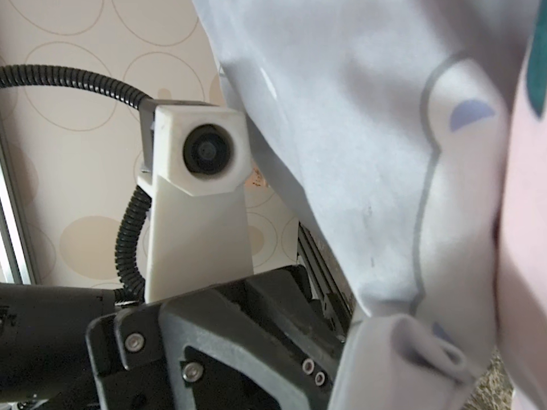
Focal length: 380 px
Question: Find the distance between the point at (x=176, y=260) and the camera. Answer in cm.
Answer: About 18.4 cm

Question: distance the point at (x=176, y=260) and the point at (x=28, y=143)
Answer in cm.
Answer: About 46.3 cm

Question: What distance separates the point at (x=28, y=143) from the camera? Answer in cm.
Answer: About 56.0 cm

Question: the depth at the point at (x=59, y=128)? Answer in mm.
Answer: About 557 mm

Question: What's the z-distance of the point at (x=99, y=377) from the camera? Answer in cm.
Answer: About 16.3 cm

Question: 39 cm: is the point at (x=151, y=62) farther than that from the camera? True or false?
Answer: True

